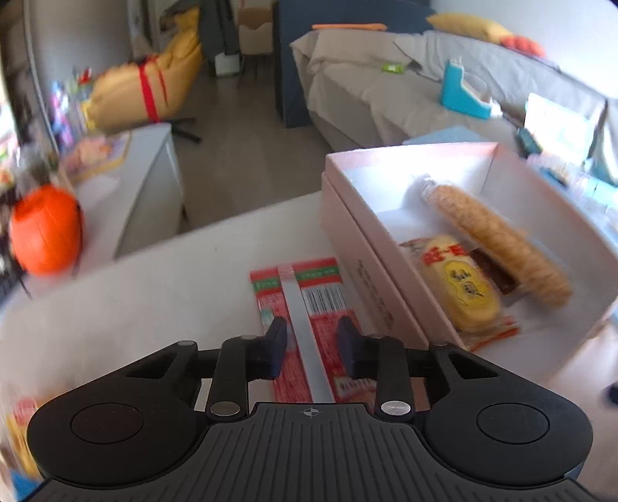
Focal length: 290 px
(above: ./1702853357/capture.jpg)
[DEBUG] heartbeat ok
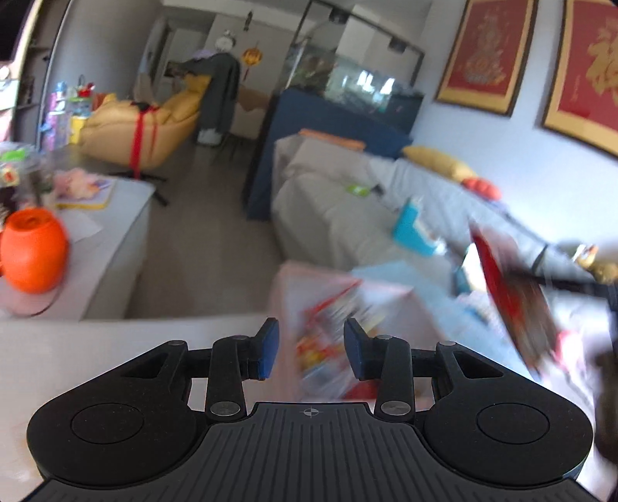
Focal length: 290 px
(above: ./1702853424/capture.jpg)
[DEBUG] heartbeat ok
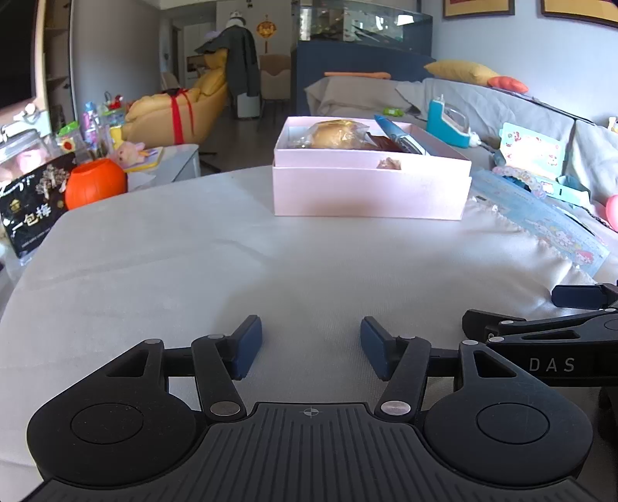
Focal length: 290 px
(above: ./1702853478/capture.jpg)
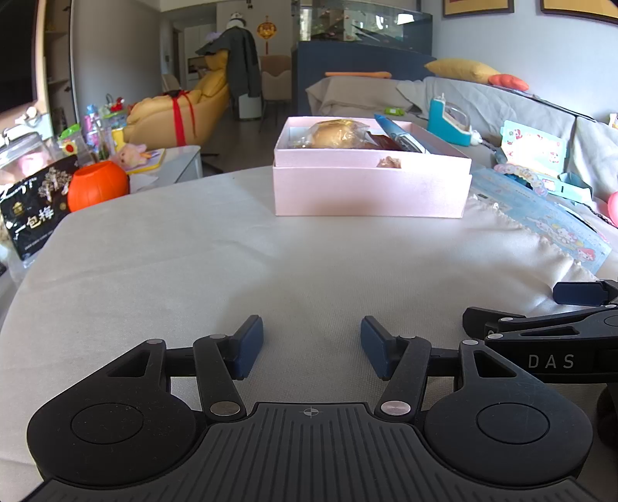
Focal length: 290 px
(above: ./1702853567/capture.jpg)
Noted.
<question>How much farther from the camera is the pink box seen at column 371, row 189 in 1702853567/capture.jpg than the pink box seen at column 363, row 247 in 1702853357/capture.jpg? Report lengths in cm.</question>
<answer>9.7</answer>
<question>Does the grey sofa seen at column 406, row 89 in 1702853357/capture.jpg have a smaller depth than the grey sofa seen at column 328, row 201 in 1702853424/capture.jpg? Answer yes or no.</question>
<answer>yes</answer>
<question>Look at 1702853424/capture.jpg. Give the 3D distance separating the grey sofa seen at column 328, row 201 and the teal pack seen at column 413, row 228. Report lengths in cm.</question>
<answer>40.1</answer>
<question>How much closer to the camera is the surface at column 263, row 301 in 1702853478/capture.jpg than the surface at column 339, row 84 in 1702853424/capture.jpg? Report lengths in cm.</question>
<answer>152.8</answer>
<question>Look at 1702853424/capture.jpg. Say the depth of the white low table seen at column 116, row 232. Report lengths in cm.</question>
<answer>58.8</answer>
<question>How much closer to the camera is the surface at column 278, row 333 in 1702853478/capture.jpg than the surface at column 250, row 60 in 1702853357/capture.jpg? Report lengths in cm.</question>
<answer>264.8</answer>
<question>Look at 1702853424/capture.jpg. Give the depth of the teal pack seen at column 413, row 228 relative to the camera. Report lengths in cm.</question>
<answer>96.1</answer>
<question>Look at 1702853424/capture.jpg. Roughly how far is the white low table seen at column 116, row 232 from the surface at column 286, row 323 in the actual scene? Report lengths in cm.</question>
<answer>57.1</answer>
